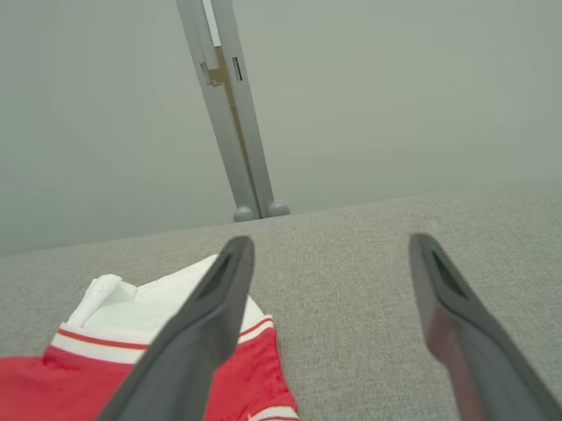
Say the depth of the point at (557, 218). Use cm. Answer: 34.7
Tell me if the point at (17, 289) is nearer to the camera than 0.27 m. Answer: nope
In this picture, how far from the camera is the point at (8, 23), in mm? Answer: 621
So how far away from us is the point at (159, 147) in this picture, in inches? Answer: 27.8
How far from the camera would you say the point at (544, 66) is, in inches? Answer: 23.3
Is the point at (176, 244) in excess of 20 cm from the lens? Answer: yep
